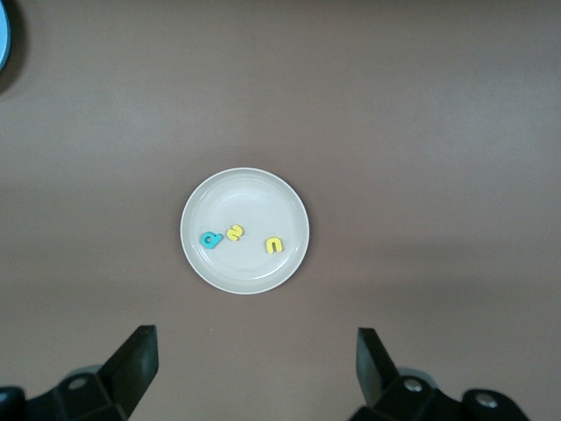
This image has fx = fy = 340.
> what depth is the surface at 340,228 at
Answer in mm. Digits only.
543
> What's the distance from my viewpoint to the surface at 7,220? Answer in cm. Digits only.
54.9
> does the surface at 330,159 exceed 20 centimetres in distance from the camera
Yes
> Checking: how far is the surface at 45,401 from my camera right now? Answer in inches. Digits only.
4.1
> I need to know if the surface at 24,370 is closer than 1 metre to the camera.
Yes
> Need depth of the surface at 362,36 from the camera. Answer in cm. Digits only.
50.7
